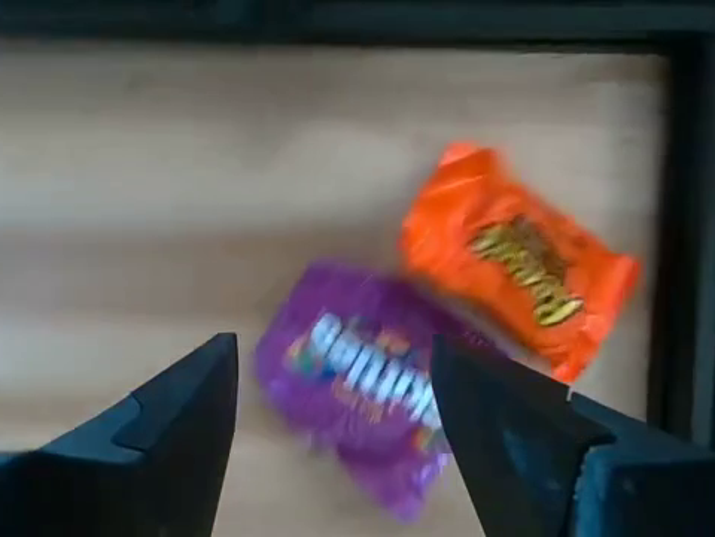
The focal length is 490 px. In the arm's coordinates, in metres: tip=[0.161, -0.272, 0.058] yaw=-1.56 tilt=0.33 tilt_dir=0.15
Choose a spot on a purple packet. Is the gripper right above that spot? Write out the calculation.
Purple packet: at (364, 375)
Spot straight below the gripper: (338, 317)
Error right in the image ≈ 0.009 m
Error up in the image ≈ -0.020 m
Image right, in the arm's axes = (cos(yaw), sin(yaw)) = (cos(-1.56), sin(-1.56)) = (0.011, -1.000)
Image up, in the arm's axes = (-sin(yaw), cos(yaw)) = (1.000, 0.011)
Move = error right * image right + error up * image up = 0.009 * (0.011, -1.000) + (-0.020) * (1.000, 0.011) = (-0.020, -0.009) m
New position = tip + move = (0.161, -0.272) + (-0.020, -0.009) = (0.141, -0.281) m
Distance to move = sqrt((-0.020)^2 + (-0.009)^2) = 0.022 m
Lined up (within 0.02 m)? 0.022 >= 0.02, so no
